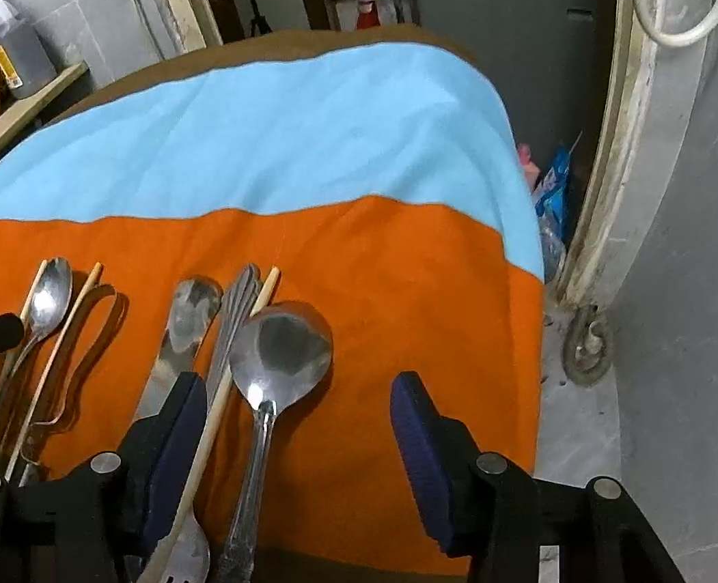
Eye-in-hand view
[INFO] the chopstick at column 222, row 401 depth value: 14.7 cm.
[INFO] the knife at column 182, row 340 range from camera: 16.5 cm.
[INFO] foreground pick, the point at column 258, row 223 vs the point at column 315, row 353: The point at column 315, row 353.
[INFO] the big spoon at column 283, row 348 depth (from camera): 14.1 cm.
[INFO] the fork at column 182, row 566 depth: 10.9 cm.
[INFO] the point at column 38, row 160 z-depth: 27.5 cm.
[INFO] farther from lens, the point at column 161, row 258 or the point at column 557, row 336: The point at column 557, row 336.
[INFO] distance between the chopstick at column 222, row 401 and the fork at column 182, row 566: 6.4 cm.
